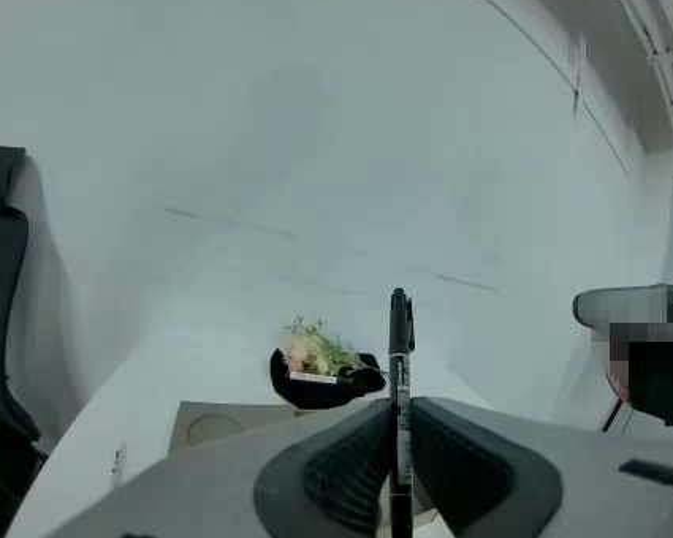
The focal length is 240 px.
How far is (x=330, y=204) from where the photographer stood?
1.941ft

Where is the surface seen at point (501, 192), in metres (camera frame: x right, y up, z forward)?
(0.556, 0.280, 0.680)

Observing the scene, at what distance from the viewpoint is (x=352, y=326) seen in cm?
66.4

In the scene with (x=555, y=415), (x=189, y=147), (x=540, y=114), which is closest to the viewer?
(x=189, y=147)

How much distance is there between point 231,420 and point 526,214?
1068 millimetres

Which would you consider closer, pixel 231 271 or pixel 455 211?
pixel 231 271

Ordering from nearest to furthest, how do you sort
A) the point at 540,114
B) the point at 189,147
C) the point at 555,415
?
the point at 189,147
the point at 540,114
the point at 555,415

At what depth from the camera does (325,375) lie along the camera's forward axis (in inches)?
20.22

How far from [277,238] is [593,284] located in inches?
67.94

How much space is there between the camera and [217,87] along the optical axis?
487mm

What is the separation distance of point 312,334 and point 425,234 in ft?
1.365

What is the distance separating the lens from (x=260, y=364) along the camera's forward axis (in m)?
0.618

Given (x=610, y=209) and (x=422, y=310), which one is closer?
(x=422, y=310)

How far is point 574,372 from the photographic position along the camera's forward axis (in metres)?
1.079

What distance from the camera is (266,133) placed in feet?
1.745

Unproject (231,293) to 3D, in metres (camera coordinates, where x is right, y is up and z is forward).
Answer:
(-0.256, -0.057, 0.584)

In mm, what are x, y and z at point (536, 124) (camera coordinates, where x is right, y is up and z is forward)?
(749, 605, 655)

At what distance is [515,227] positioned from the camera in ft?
2.362

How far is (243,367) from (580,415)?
247.0cm

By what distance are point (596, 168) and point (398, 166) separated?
126.6cm

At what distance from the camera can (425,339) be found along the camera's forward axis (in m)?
0.726

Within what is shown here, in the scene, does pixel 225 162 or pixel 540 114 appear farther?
pixel 540 114

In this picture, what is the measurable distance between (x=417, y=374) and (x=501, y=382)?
1.894 ft
